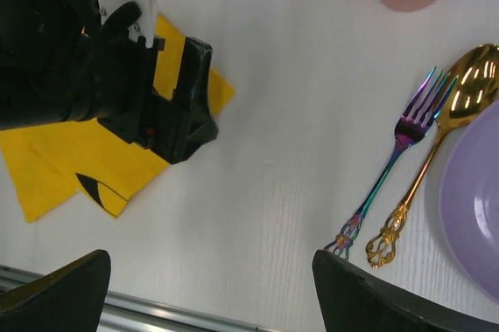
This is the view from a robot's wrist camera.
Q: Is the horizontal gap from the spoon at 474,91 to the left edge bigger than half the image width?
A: yes
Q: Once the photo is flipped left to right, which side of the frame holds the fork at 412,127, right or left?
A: left
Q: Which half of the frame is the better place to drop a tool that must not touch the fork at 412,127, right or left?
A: left
